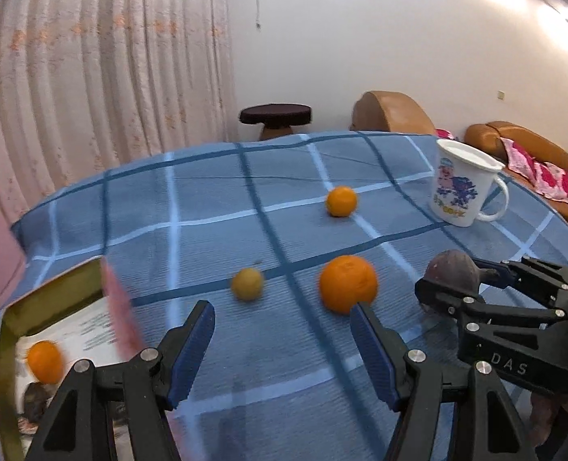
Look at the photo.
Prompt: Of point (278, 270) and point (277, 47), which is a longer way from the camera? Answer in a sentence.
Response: I'd go with point (277, 47).

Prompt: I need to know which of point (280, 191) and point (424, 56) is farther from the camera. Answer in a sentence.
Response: Point (424, 56) is the more distant one.

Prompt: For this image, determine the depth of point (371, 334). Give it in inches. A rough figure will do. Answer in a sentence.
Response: It's roughly 4in from the lens.

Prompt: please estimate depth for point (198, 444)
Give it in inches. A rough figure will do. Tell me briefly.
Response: Roughly 4in.

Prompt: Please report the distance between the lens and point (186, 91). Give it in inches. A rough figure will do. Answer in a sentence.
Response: It's 62in away.

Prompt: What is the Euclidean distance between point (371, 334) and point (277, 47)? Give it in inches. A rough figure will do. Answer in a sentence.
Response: I get 102in.

